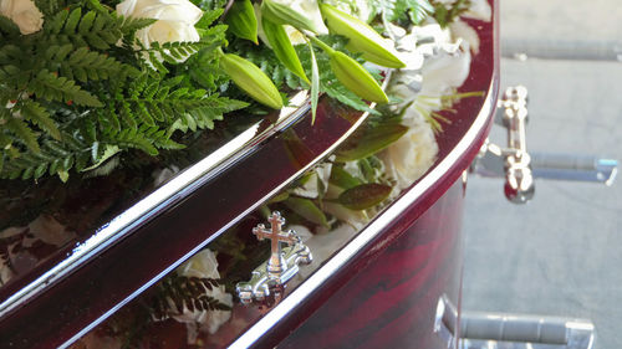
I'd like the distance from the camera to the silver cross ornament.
4.0 feet

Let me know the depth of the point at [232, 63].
4.5 feet

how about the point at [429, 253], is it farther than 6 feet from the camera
no

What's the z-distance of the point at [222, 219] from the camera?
4.2 feet

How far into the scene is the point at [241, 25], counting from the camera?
4.5 feet

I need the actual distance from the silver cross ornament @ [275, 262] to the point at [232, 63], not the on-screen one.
0.8 feet

